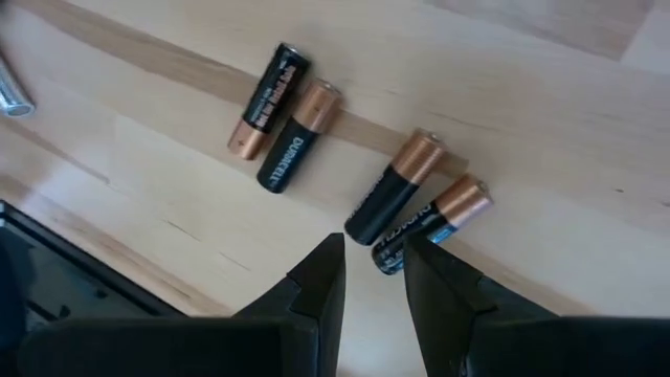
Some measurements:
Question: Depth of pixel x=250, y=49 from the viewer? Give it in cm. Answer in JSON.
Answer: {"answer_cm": 14.0}

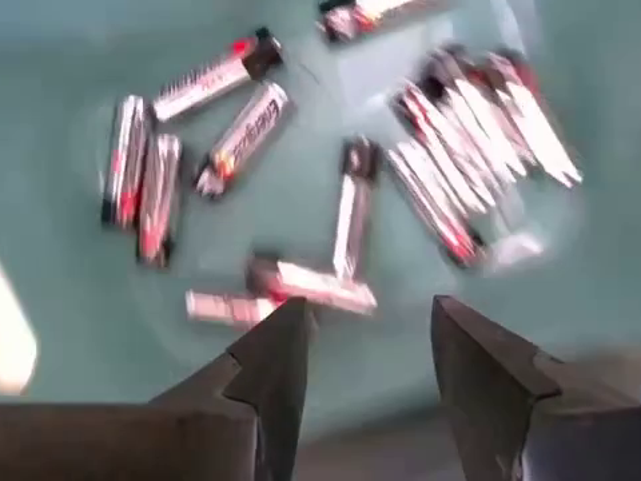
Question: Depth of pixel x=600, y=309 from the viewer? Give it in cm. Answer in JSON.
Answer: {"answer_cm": 16.6}

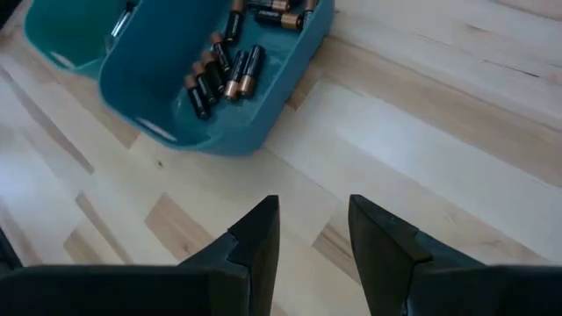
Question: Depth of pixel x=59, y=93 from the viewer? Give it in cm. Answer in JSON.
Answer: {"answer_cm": 38.9}

